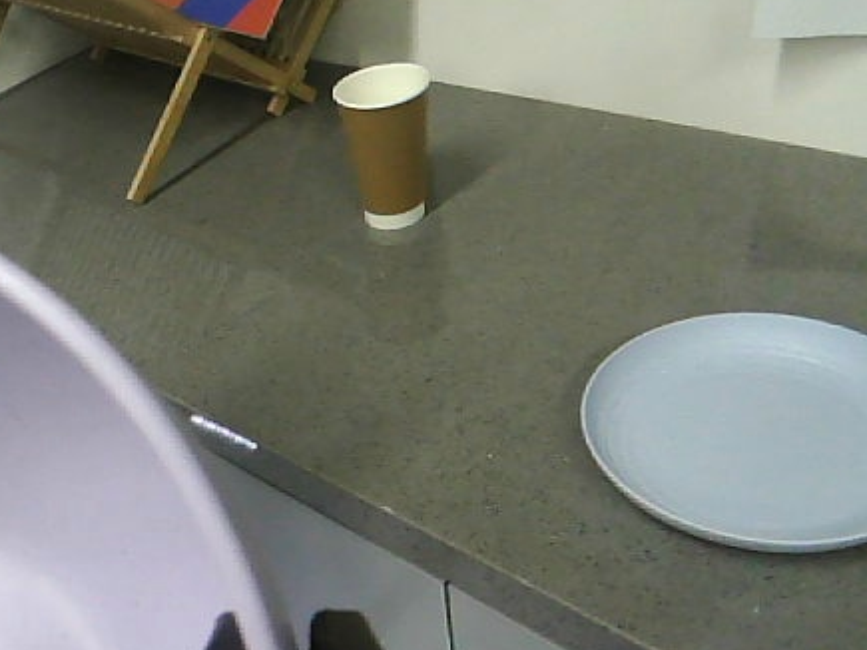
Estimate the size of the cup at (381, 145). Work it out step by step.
Actual span ≈ 14.7 cm
Endpoints: (381, 64), (381, 228)
Apparent span = 228 - 64 = 164 px
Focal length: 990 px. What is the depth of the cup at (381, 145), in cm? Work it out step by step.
Distance from the camera = focal length · actual span / apparent span = 990 · 14.7 / 164 = 88.7 cm
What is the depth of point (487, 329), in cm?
80.9
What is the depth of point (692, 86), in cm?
98.0
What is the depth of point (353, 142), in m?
0.91
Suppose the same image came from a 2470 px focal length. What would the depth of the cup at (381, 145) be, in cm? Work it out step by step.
Distance from the camera = focal length · actual span / apparent span = 2470 · 14.7 / 164 = 221.4 cm
